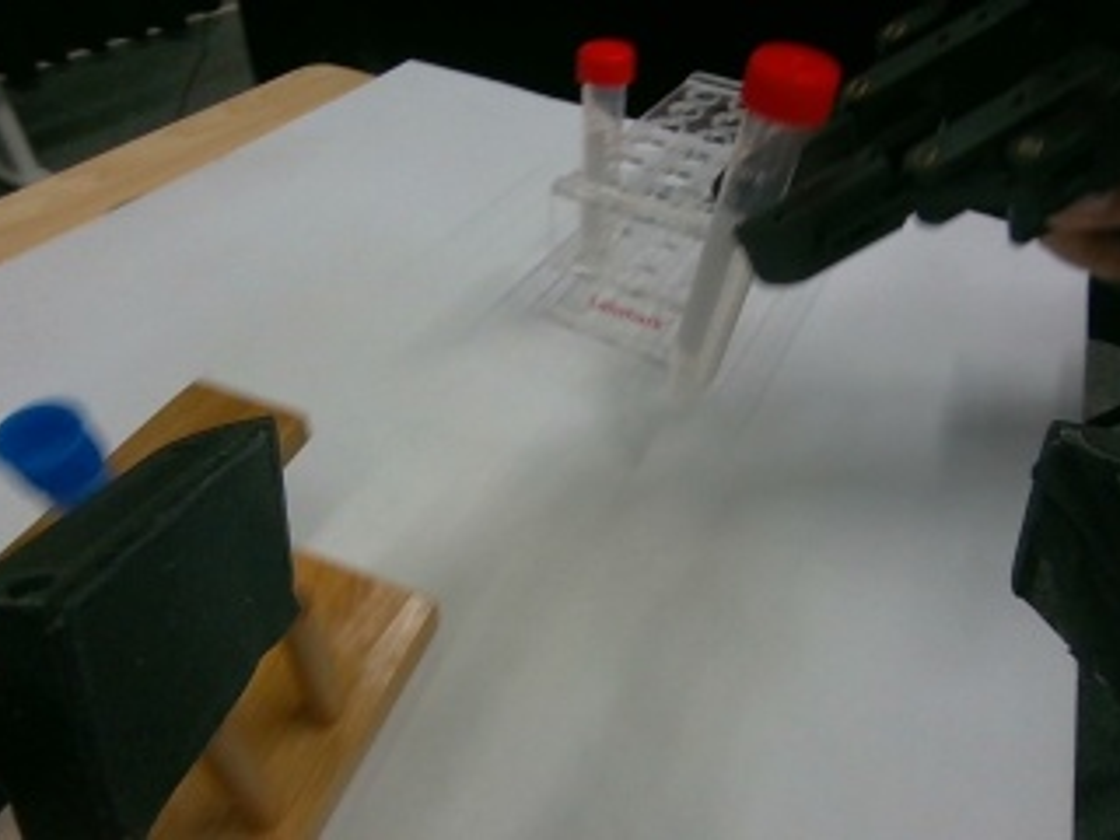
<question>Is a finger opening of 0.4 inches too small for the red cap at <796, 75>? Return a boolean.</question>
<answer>true</answer>
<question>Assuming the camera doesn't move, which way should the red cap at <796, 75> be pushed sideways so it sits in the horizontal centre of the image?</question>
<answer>left</answer>
